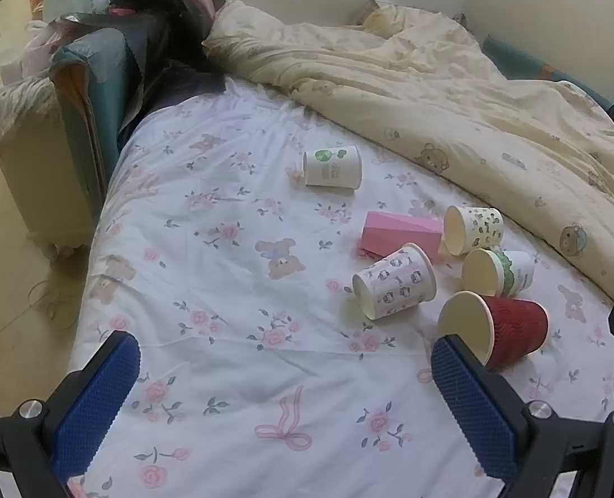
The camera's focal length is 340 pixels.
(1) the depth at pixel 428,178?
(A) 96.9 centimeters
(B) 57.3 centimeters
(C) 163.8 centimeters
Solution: B
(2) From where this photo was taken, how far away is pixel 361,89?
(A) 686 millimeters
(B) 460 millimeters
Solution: A
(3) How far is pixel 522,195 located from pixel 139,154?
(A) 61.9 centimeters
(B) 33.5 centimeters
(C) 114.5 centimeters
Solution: A
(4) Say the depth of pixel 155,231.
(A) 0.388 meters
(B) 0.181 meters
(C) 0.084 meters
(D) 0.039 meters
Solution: A
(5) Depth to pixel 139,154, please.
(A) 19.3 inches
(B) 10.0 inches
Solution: A
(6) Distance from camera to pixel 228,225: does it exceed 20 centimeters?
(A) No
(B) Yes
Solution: B
